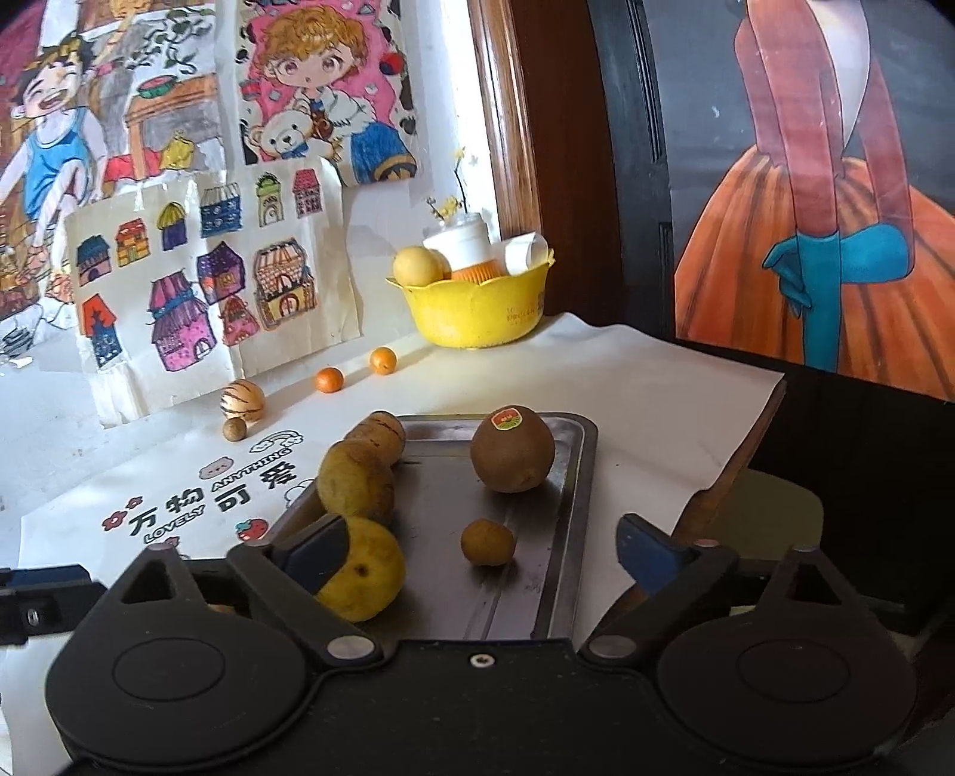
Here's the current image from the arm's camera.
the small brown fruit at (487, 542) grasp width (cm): 3.0
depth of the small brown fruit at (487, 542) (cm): 23.1
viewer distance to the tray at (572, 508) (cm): 25.1
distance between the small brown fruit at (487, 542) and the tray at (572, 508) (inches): 2.2
